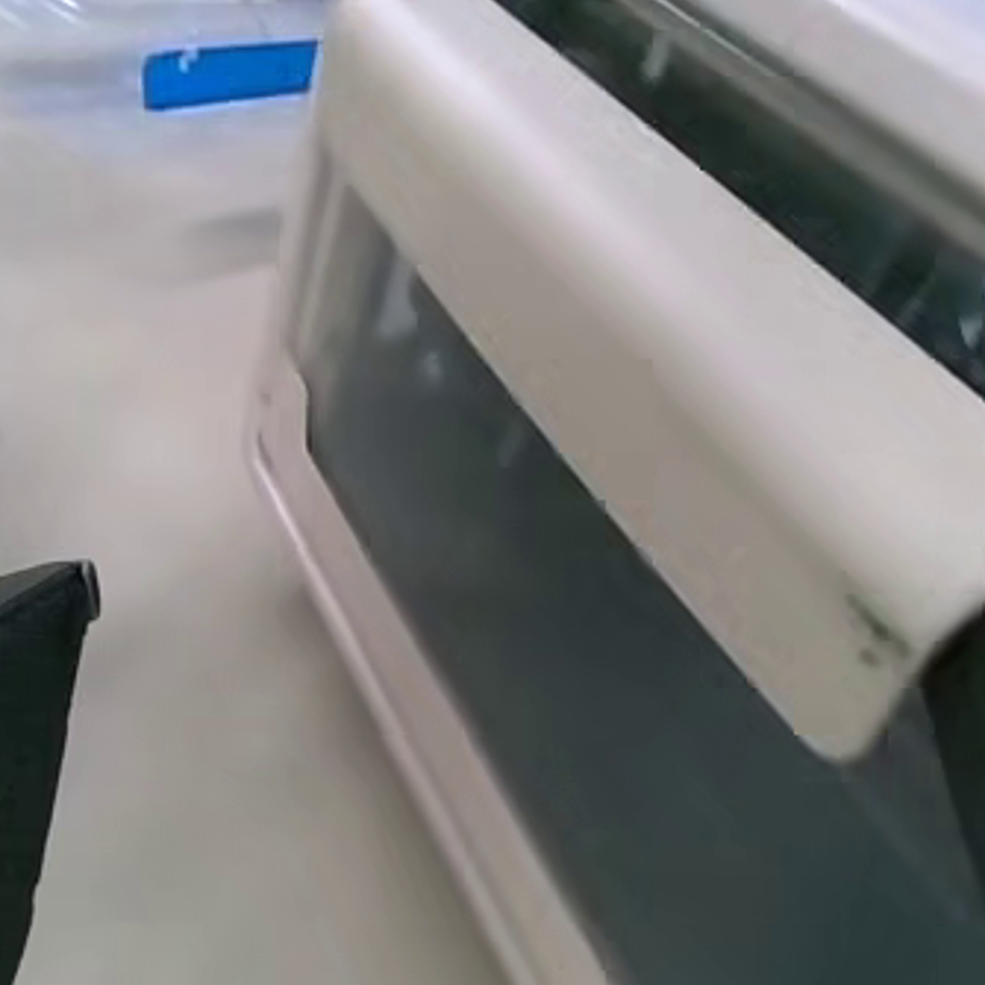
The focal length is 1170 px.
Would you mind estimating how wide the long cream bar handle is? 3.3 cm or so.
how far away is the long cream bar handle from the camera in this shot Roughly 10.9 cm from the viewpoint.
